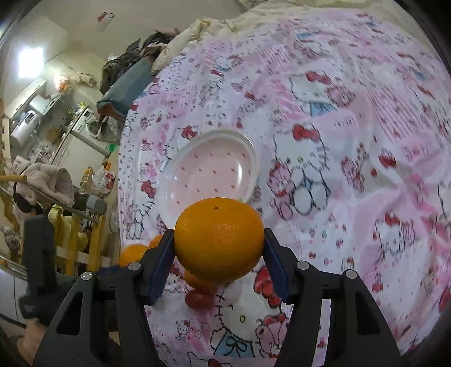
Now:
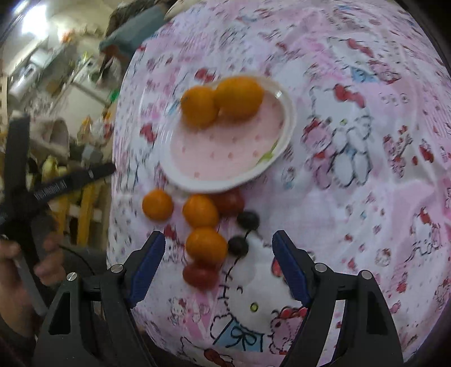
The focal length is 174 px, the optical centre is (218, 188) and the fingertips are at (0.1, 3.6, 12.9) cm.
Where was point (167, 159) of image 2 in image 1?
[165, 211]
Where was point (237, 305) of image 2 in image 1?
[229, 320]
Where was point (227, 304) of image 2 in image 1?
[221, 319]
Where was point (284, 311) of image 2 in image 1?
[266, 319]
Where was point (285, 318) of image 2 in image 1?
[267, 325]
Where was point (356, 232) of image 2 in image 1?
[319, 249]
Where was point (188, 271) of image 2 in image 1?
[189, 297]
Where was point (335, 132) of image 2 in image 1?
[293, 171]
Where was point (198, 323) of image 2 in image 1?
[200, 338]
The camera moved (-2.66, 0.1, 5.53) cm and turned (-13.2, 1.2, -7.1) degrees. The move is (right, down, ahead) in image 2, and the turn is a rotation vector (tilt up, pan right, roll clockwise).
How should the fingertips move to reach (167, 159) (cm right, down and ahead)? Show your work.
Match in image 1: (165, 211)
Lens distortion: small
With the camera's turn undone = (165, 211) rotated by (13.2, -1.2, 7.1) degrees = (161, 164)
Disparity in x = 161 − 167 = -6 px, too small to triangulate
Depth ≈ 23.9 cm
Right of the camera ≈ -7.3 cm
Down from the camera ≈ -4.0 cm
From the fingertips = (right, down, depth) − fingertips = (-7.3, -4.0, 23.9) − (0.1, 3.6, 12.9) = (-7.4, -7.6, 11.0) cm
If I closed now, would that point be between the fingertips? no
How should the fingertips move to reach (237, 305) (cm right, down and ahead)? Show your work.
Match in image 1: (229, 320)
Lens distortion: too large to triangulate
Depth ≈ 14.3 cm
Right of the camera ≈ 1.9 cm
Down from the camera ≈ 11.6 cm
From the fingertips = (right, down, depth) − fingertips = (1.9, 11.6, 14.3) − (0.1, 3.6, 12.9) = (1.8, 8.0, 1.4) cm
If I closed now, would that point be between the fingertips? no
